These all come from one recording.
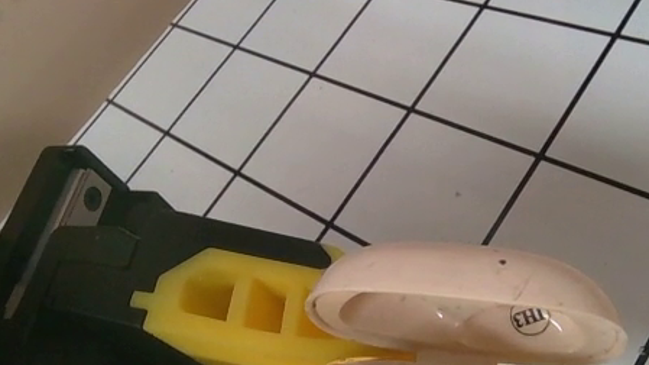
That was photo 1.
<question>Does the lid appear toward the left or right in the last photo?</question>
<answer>Right</answer>
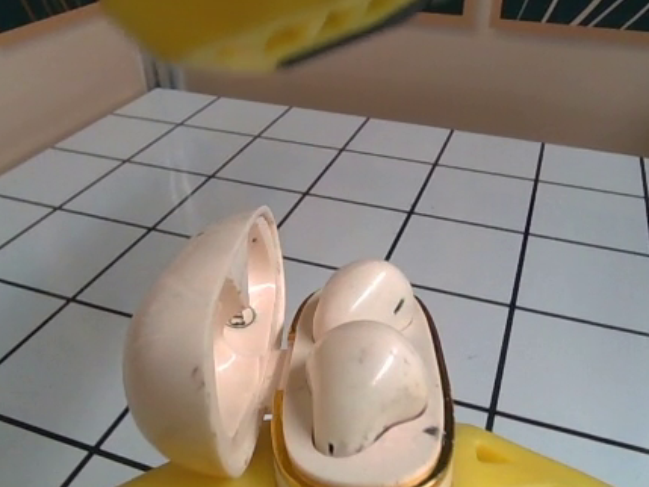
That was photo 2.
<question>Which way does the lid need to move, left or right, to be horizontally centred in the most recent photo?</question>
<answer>Right</answer>
